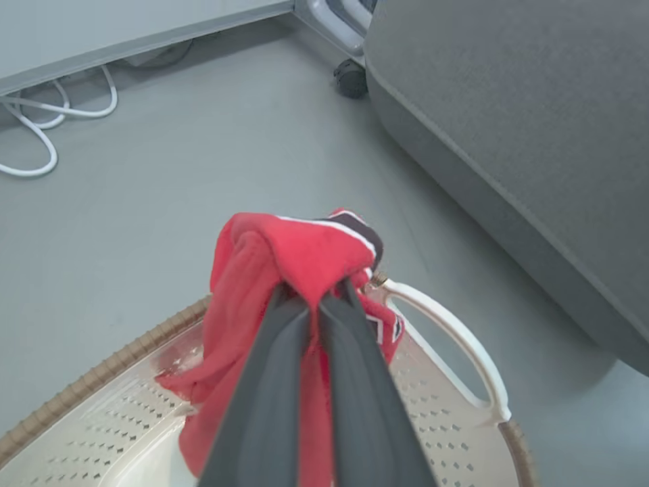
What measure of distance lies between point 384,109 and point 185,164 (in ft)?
0.922

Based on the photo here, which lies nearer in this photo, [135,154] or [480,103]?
[480,103]

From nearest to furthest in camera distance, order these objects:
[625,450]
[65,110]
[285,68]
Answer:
[625,450]
[65,110]
[285,68]

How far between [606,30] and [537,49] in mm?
47

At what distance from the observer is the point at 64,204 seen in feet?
1.260

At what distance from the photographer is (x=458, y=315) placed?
0.415 meters

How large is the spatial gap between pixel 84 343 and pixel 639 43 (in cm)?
53.3

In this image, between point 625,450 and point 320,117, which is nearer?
point 625,450

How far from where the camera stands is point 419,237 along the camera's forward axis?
1.512ft

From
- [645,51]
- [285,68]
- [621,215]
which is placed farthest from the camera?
[285,68]

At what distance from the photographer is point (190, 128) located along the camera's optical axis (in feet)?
1.548

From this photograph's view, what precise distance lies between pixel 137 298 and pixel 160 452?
15.2cm

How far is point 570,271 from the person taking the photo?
13.36 inches

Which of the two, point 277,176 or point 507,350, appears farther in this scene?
point 277,176

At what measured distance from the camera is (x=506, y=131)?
0.318 meters

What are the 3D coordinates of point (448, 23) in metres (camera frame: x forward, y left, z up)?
(0.313, -0.122, 0.217)

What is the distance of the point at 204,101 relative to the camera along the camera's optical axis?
502 mm

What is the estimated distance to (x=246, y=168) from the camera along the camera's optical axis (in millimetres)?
459

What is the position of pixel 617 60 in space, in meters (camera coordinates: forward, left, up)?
(0.231, -0.218, 0.136)

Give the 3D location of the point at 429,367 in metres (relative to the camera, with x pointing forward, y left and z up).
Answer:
(0.245, -0.077, -0.091)

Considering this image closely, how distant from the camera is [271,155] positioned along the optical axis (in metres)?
0.478

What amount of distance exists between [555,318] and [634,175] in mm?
238

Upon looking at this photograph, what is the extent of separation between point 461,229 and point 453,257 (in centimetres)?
5.0
